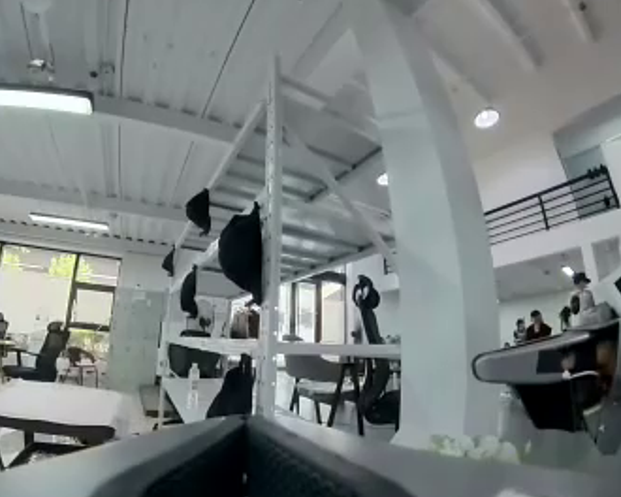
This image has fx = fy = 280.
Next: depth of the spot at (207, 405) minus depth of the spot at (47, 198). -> Around -1.32 m, I think.
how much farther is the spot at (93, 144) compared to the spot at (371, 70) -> 1.11 m behind.
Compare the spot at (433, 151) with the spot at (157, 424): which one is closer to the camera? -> The spot at (433, 151), it seems.
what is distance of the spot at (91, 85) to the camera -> It's about 1.70 m away.
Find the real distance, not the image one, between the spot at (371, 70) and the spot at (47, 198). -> The distance is about 3.95 m.
